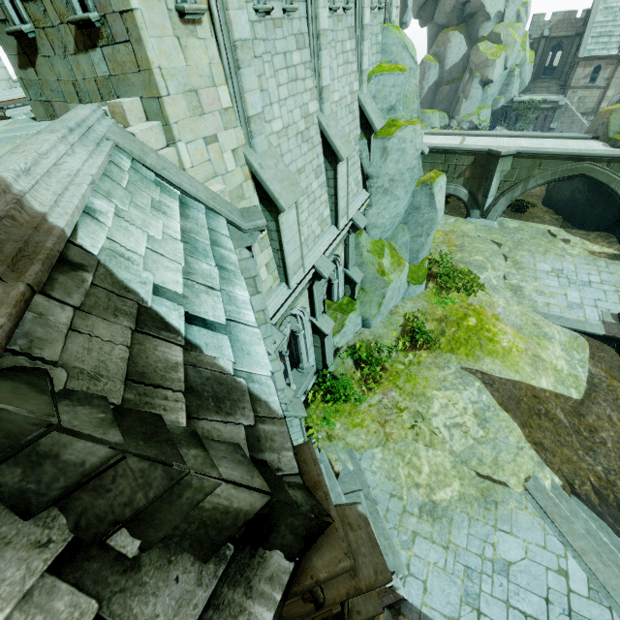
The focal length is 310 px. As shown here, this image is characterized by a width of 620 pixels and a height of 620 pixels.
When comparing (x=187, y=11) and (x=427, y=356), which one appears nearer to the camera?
(x=187, y=11)

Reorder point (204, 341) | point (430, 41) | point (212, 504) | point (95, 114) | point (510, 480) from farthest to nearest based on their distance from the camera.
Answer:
1. point (430, 41)
2. point (510, 480)
3. point (95, 114)
4. point (204, 341)
5. point (212, 504)

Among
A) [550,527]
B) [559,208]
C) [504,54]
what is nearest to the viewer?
[550,527]

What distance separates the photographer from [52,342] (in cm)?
153

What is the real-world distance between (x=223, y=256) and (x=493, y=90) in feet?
175

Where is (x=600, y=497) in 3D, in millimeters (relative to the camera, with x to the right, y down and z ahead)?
(9564, 6179, 10219)

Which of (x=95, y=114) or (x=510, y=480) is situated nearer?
(x=95, y=114)

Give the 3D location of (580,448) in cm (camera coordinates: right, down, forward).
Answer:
(1000, 510, 1145)

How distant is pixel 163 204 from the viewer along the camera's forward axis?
3840 mm

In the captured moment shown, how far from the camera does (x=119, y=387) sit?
1.64 metres

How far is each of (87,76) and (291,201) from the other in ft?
12.7

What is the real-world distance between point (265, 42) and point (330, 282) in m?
8.31

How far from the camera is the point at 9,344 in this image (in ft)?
4.52

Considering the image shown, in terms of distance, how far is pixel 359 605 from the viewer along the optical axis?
6.26 m

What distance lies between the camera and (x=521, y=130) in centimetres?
4034

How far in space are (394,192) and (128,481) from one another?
1346 centimetres

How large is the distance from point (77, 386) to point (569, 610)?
41.1 feet

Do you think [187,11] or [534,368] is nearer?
[187,11]

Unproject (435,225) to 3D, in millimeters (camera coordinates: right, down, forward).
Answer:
(5783, -3907, 14289)

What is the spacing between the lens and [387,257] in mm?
13859

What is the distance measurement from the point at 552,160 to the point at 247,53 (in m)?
21.3

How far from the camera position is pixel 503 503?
982 cm

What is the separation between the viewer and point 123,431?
1441 millimetres
